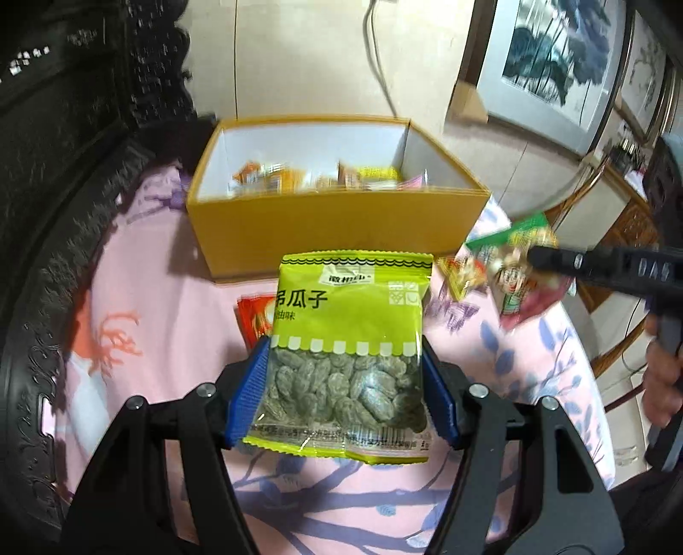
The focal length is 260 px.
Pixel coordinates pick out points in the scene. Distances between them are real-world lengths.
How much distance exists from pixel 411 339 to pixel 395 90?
546 millimetres

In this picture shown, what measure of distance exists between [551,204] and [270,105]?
3.503 feet

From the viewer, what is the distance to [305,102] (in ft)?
1.475

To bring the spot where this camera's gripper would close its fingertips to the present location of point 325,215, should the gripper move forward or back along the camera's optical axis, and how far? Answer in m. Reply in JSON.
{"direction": "forward", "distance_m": 0.108}

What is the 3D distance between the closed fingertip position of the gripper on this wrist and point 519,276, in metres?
0.124

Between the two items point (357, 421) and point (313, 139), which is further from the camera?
point (313, 139)

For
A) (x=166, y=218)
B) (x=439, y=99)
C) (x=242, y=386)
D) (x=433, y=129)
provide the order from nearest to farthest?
(x=242, y=386) < (x=166, y=218) < (x=439, y=99) < (x=433, y=129)

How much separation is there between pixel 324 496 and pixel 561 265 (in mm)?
248

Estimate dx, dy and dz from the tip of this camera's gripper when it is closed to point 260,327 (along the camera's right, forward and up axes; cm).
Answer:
(-7.5, 10.4, -1.8)

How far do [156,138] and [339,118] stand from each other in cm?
34.2

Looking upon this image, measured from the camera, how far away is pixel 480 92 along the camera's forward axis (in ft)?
1.391

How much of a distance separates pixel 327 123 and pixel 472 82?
353mm

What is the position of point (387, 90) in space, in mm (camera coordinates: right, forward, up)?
(97, 450, 381)

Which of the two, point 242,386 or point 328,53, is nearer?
point 242,386

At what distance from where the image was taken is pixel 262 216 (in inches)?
8.76

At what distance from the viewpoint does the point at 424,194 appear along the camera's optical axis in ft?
0.800

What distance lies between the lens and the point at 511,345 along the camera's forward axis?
10.70 inches

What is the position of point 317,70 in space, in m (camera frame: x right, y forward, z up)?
(-0.046, 0.398, 0.392)

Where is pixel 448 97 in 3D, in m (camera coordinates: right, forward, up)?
(0.248, 0.470, 0.400)

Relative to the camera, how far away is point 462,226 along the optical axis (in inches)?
11.70

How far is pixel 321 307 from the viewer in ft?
0.385

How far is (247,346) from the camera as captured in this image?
241 millimetres

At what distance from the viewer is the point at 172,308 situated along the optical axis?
0.836 ft

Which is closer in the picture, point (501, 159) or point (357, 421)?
point (357, 421)

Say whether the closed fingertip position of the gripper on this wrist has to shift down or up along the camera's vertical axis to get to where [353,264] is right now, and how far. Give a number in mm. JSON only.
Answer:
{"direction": "up", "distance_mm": 38}

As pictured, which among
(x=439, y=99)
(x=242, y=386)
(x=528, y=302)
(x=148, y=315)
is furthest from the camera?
(x=439, y=99)

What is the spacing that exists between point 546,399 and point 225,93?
59.9 centimetres
